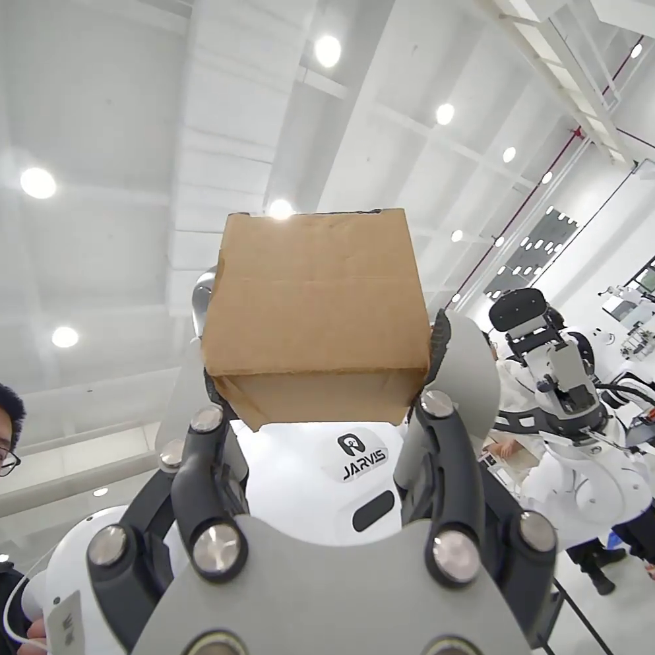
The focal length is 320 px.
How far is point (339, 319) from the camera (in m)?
0.11
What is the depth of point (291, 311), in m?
0.11
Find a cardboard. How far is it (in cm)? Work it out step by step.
Position in the image: (316, 327)
Edges: (205, 323), (426, 317)
Span in pixels = √((426 - 205)² + (323 - 317)²) = 221 px
True span ≈ 7.3 cm
Distance = focal length · true span / span in pixels = 320 · 7.3 / 221 = 10.6 cm
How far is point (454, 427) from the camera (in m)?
0.08
